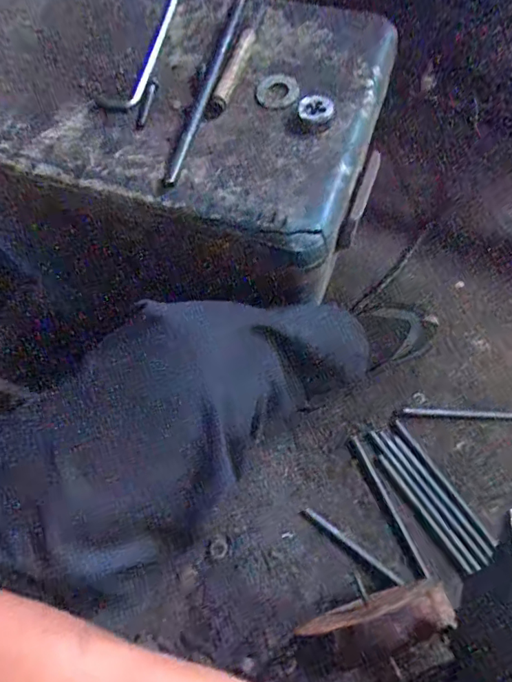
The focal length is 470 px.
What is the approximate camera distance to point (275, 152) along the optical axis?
44.2cm

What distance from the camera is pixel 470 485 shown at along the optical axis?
70.3 cm

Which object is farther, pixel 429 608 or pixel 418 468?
pixel 418 468

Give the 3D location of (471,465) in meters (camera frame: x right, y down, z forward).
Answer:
(0.325, 0.187, 0.711)

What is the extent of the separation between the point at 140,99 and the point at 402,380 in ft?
1.691

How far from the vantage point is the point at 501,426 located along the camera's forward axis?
73.2cm

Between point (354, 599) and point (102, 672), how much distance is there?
0.463 m

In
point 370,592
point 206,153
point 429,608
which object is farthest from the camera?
point 370,592

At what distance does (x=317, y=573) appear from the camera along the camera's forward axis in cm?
66.5

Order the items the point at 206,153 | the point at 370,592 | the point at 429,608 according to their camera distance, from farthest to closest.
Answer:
the point at 370,592 → the point at 429,608 → the point at 206,153

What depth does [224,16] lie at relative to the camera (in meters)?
0.507

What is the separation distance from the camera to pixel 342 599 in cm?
65.0

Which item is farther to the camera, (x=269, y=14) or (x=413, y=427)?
(x=413, y=427)

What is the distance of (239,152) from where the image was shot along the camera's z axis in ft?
1.456

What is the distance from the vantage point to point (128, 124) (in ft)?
1.543

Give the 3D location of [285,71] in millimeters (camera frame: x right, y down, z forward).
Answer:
(30, -275, 481)

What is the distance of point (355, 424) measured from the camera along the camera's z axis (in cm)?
69.4

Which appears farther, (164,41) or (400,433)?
(400,433)

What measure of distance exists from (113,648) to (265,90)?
1.601 feet

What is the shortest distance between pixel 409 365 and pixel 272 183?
41.0 centimetres

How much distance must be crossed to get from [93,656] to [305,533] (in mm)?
442

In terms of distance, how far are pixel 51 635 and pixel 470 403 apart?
2.144 feet

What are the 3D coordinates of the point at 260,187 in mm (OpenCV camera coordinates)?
(4, -139, 425)
